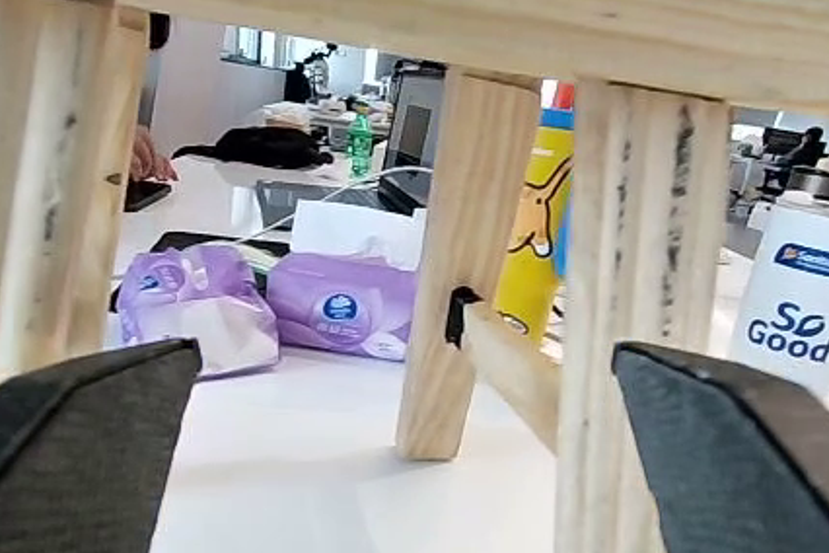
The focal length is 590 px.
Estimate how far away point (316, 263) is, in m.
0.472
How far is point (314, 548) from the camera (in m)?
0.269
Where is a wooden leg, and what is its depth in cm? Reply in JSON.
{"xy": [489, 123], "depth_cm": 24.1}
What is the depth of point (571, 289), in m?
0.139
